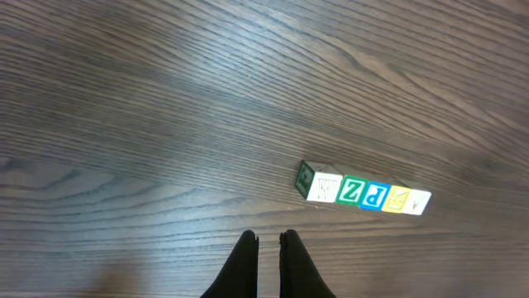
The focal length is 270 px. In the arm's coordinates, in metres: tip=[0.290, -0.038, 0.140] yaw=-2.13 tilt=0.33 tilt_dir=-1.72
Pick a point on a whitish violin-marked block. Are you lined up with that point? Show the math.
Whitish violin-marked block: pixel (318, 180)
Spot straight below the gripper: (213, 134)
Offset right in the picture ≈ 0.089 m
Offset up in the picture ≈ -0.042 m
Picture right, in the arm's axes = (cos(yaw), sin(yaw)) = (cos(-2.13), sin(-2.13)) = (-0.531, -0.848)
Picture up, in the arm's axes = (-sin(yaw), cos(yaw)) = (0.848, -0.531)
Move = offset right × picture right + offset up × picture up = 0.089 × (-0.531, -0.848) + (-0.042) × (0.848, -0.531) = (-0.083, -0.053) m
New position = tip + move = (0.290, -0.038) + (-0.083, -0.053) = (0.207, -0.091) m
Distance to move = √((-0.083)² + (-0.053)²) = 0.098 m
Lined up (within 0.02 m)? 0.098 ≥ 0.02, so no
